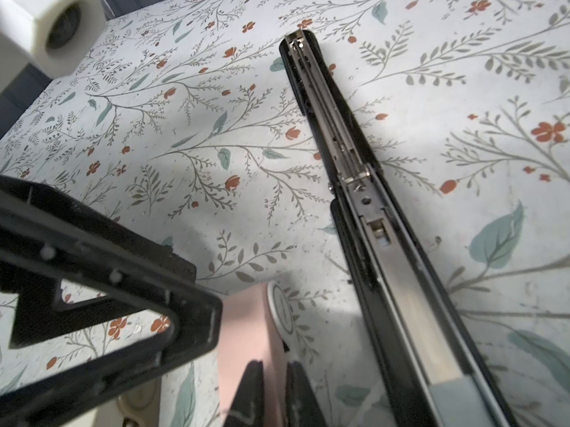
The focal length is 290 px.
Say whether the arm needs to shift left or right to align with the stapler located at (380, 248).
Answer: right
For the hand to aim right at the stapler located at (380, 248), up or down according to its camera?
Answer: up
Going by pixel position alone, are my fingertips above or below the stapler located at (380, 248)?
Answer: below
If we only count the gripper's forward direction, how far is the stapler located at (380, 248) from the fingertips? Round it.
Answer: 0.03 meters
